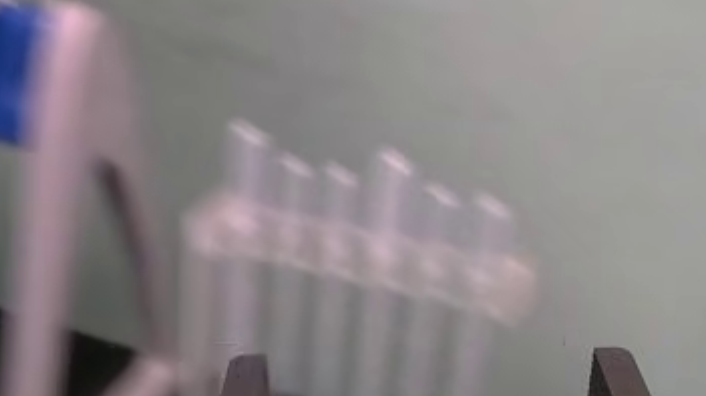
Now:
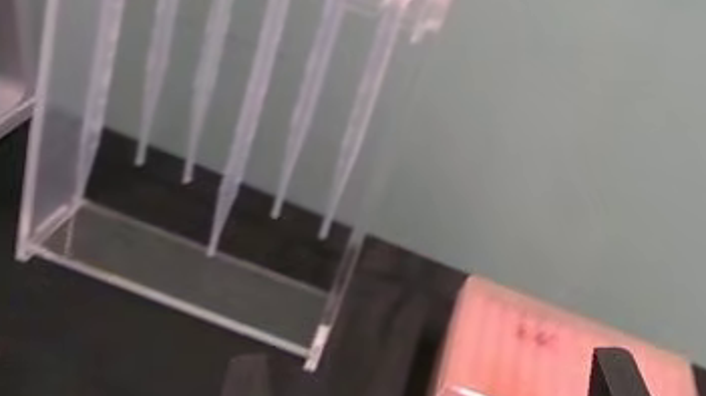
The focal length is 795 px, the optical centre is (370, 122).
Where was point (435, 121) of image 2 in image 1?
[552, 311]
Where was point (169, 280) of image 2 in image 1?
out of view
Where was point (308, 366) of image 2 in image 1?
out of view
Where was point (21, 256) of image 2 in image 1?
out of view
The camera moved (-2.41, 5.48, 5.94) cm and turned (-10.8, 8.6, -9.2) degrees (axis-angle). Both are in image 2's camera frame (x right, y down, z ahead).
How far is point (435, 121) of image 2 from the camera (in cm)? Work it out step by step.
Same point in image 1: (552, 311)
Lens distortion: small
Corrected for the turn = (552, 311) rotated by (10.8, -8.6, 9.2) degrees = (407, 172)
Disparity in y = 172 − 121 = 51 px
Pixels from centre = 172 − 122 = 50 px
Depth = (focal length × move down − pixels from centre × move ahead) / disparity = (795 × 5.48 − 50 × 5.94) / 51 = (4356.6 − 297) / 51 = 4059.6 / 51 = 79.6 cm
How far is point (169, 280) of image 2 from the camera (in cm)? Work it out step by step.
Same point in image 1: out of view, so can't triangulate
Estimated depth ≈ 39.6 cm
